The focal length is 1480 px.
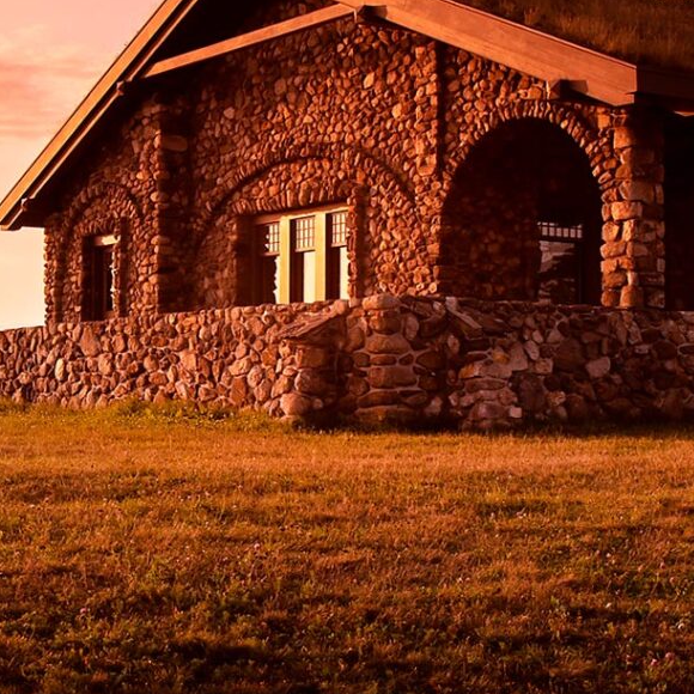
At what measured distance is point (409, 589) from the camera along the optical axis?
828cm

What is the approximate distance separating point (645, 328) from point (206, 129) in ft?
35.4

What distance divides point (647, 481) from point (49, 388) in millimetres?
12103

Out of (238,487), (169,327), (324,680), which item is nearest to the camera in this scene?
(324,680)

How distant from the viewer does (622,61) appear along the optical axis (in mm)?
16024

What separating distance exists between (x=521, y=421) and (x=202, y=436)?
10.8 feet

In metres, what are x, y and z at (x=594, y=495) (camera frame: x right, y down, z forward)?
(1.81, 1.09, 10.84)

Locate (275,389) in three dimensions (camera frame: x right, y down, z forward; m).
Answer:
(-0.76, 0.45, 15.96)

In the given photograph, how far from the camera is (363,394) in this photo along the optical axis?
1543 cm

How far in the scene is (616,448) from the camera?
13.6m

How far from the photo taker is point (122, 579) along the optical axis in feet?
27.7

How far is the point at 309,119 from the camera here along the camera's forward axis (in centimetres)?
2258

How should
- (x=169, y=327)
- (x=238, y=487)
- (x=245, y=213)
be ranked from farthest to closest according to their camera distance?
(x=245, y=213) → (x=169, y=327) → (x=238, y=487)

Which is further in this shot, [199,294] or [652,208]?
[199,294]

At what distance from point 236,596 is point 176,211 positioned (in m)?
17.6

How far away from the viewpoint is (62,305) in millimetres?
28723

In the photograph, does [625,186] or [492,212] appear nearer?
[625,186]

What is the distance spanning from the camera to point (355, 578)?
334 inches

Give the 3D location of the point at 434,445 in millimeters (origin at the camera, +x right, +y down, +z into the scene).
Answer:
(812, 906, 13690)

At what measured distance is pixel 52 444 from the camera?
15437mm

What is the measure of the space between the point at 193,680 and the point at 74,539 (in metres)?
2.42

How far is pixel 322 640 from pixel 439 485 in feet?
12.1
